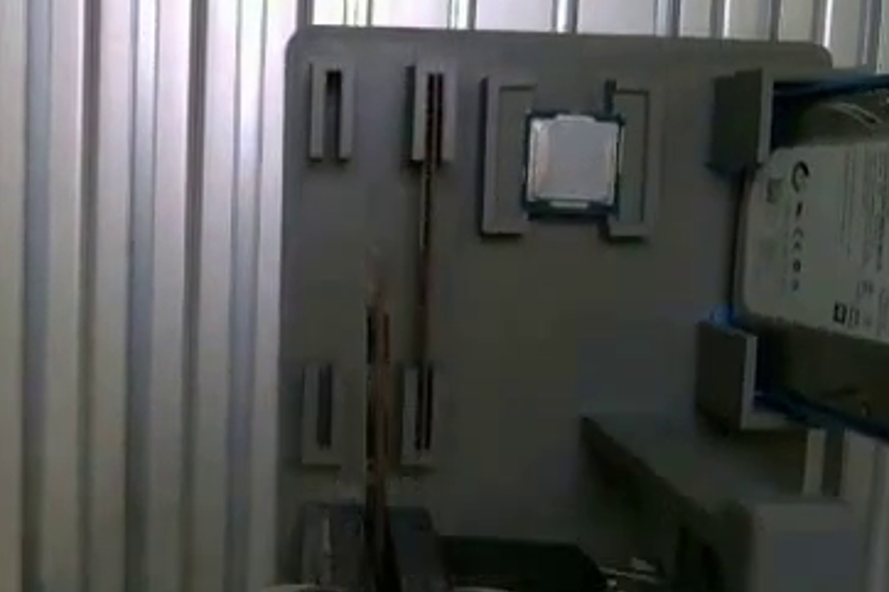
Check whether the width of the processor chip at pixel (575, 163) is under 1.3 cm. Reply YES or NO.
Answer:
NO
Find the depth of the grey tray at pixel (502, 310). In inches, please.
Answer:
Around 14.3 in.
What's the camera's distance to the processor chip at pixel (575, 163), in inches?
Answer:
I'd say 13.8 in.
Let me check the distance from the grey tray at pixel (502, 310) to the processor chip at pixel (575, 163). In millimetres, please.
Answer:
Roughly 60 mm in a straight line.
